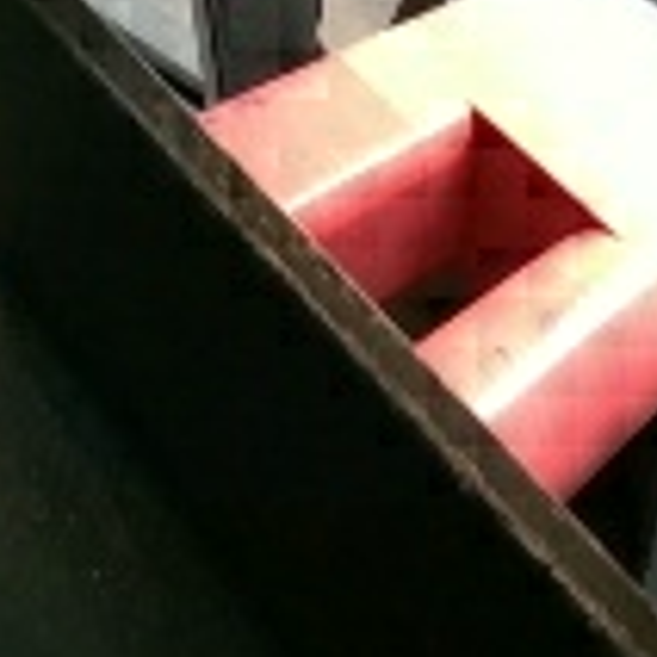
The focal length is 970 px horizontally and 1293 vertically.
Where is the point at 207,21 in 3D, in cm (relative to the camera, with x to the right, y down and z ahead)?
(-1.8, -3.4, 15.3)

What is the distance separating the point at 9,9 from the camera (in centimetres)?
12.4

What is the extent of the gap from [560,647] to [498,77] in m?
0.092

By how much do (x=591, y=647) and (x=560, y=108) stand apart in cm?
8.9

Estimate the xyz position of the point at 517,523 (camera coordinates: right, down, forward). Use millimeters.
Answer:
(16, 12, 79)

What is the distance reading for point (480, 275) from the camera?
0.512 feet

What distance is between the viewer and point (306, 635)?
0.113 metres

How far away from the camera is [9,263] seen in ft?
0.493

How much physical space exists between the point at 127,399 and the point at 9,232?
0.029 metres

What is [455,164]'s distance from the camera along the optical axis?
0.148 m

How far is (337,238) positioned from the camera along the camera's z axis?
0.136 m

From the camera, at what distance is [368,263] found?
0.469ft

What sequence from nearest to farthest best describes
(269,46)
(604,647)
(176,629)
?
(604,647) < (176,629) < (269,46)

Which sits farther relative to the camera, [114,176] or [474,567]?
[114,176]

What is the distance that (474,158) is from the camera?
15.1cm

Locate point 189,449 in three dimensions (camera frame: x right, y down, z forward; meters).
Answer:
(-0.017, 0.012, 0.123)

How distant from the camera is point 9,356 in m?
0.138

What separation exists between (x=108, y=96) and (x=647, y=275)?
0.233 ft

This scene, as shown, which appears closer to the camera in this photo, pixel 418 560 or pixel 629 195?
pixel 418 560

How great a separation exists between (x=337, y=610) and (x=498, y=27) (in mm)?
89

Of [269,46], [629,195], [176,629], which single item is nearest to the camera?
[176,629]

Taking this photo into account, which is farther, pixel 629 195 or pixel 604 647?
pixel 629 195

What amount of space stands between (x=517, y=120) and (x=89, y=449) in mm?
72
